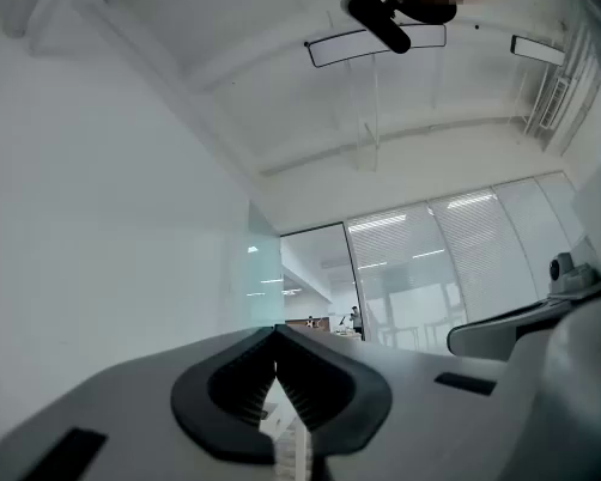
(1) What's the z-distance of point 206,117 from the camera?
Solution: Depth: 1581 mm.
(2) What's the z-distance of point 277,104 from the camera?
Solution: Depth: 1853 mm.
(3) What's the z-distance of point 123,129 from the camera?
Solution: Depth: 593 mm.
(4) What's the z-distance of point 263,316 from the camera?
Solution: Depth: 1624 mm.
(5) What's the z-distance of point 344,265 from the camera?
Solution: Depth: 6489 mm.
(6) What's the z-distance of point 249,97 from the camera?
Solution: Depth: 1703 mm.
